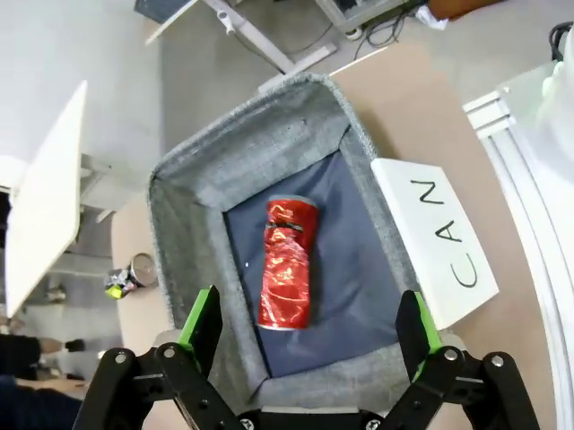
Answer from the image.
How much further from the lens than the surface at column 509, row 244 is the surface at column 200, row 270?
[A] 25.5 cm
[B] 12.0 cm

[B]

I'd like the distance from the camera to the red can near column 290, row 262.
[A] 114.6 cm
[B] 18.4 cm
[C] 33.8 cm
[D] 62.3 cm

[C]

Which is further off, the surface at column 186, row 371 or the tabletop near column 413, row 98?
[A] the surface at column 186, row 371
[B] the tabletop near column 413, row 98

[B]

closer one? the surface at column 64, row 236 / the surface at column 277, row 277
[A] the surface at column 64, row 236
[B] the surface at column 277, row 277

[B]

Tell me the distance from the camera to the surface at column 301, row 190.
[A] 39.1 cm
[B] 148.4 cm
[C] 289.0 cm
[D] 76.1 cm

[A]

